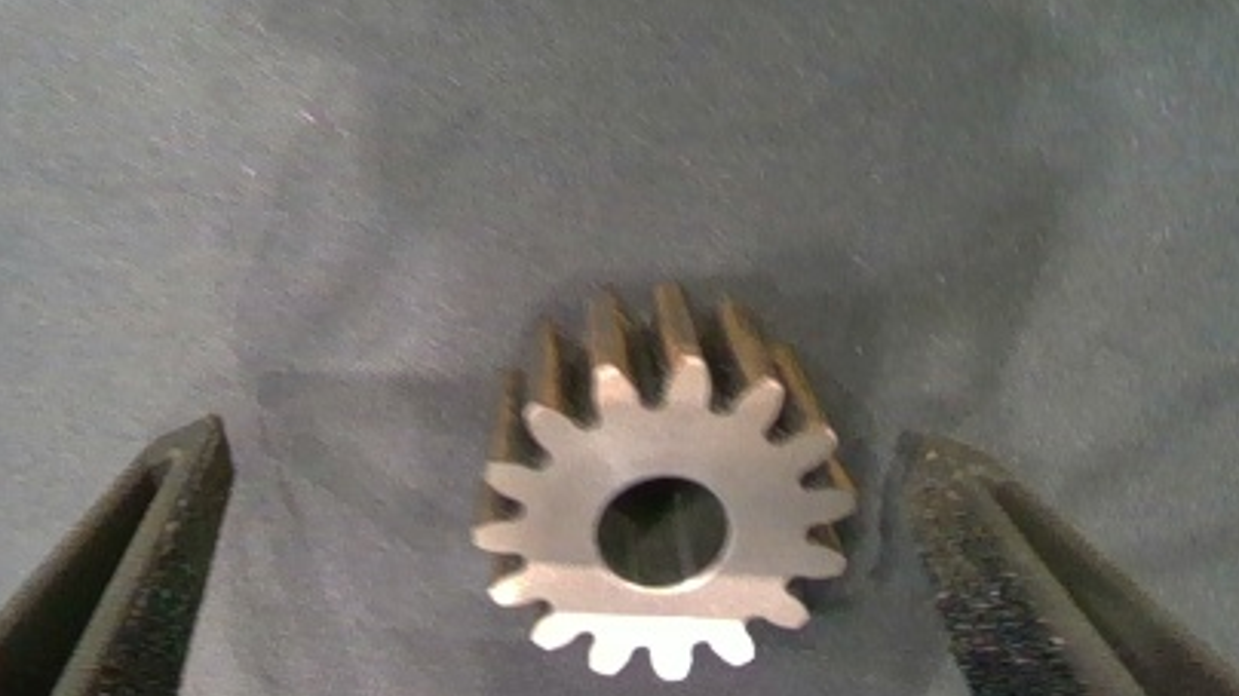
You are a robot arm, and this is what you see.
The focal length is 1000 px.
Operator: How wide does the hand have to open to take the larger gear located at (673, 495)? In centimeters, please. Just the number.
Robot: 3.9
